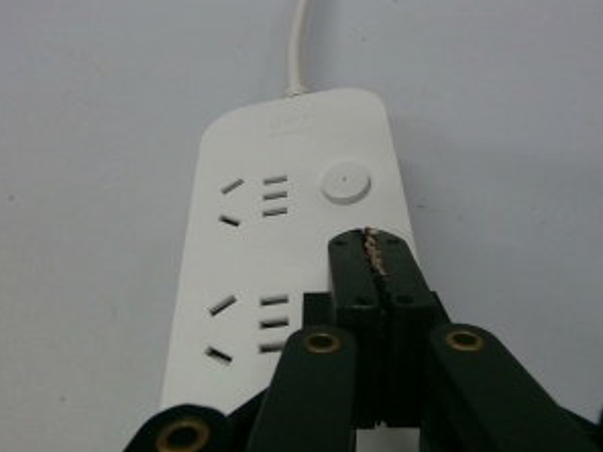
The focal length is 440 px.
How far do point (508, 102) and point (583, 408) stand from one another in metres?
0.119

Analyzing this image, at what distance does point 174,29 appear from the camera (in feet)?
0.886

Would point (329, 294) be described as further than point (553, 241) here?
No

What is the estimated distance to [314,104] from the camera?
6.20 inches

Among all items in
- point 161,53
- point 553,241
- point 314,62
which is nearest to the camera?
point 553,241

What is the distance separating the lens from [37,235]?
197mm

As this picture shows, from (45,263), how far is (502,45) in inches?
8.69

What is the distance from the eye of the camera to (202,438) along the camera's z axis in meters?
0.057

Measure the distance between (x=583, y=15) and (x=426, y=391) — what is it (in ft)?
0.687

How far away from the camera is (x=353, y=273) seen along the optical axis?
0.273 ft

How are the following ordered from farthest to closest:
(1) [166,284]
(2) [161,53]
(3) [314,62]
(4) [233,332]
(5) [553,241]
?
(2) [161,53]
(3) [314,62]
(1) [166,284]
(5) [553,241]
(4) [233,332]

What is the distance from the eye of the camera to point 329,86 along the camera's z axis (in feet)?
0.685

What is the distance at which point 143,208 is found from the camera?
0.191 metres

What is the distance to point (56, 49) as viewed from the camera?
0.288 metres

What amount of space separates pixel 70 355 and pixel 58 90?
0.170 metres

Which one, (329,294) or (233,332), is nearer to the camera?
(329,294)

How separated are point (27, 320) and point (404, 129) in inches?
6.51

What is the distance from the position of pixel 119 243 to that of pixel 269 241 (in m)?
0.084

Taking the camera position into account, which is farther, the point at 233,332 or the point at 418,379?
the point at 233,332

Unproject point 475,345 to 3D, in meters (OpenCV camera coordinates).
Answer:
(0.027, 0.018, 0.067)

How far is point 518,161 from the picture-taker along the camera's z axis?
0.160 meters

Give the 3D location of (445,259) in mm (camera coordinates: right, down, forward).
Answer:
(48, 11, 146)

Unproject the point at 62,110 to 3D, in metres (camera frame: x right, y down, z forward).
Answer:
(-0.131, -0.063, 0.248)
